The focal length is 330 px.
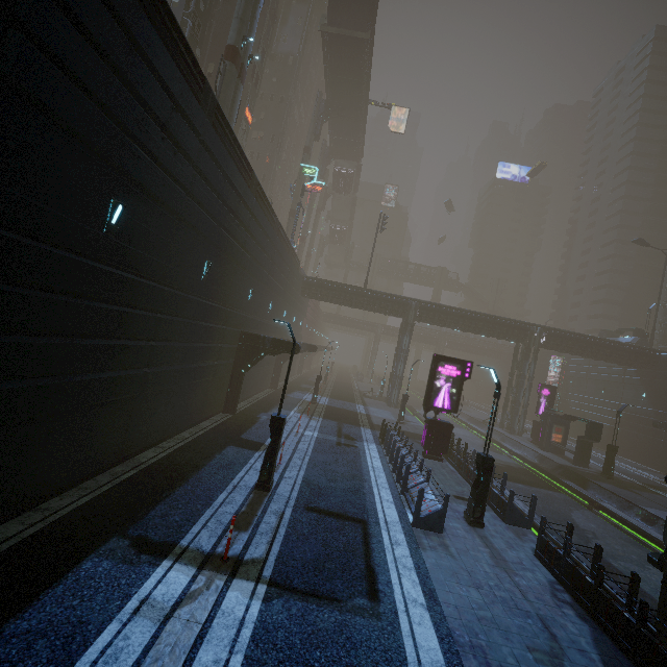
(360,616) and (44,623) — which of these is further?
(360,616)

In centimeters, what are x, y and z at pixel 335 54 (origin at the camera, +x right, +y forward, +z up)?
(18, 3859, 3226)

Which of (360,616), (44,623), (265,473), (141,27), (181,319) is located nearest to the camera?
(44,623)

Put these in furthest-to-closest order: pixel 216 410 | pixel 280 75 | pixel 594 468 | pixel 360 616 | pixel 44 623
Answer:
pixel 280 75 → pixel 594 468 → pixel 216 410 → pixel 360 616 → pixel 44 623

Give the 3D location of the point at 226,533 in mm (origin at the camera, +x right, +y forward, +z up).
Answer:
(-2690, 8398, -5026)

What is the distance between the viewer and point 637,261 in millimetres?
66188

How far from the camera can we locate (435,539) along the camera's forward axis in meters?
10.4

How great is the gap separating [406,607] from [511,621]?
2.47 m

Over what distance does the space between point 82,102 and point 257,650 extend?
35.1ft

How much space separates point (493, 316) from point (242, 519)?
3431cm

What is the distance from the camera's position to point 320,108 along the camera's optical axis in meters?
45.8

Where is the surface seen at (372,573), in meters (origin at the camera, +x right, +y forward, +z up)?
(0.95, 8.09, -5.83)

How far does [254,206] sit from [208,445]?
12.0 m

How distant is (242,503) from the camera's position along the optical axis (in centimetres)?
1003

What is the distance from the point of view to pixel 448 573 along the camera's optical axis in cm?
876

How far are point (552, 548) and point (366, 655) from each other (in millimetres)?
7354

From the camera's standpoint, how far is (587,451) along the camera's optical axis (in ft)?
87.9

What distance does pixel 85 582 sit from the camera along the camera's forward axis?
611cm

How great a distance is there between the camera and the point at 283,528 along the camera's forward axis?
9156 millimetres

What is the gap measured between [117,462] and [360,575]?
8.36 m

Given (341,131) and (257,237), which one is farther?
(341,131)

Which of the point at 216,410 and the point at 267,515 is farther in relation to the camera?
the point at 216,410

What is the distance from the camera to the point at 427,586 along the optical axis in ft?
26.5
